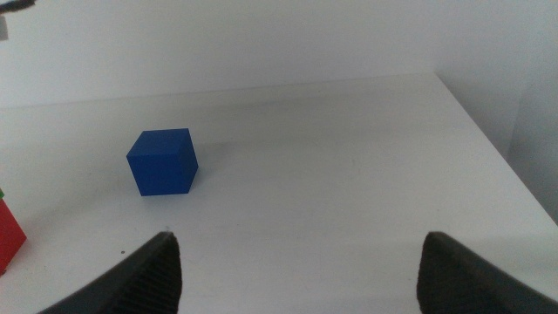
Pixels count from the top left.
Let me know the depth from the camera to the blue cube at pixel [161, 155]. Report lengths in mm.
390mm

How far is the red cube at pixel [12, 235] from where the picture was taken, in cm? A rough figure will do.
36cm

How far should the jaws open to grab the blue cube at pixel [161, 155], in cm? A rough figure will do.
7cm

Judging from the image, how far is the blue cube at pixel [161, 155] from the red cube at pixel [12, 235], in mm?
149mm

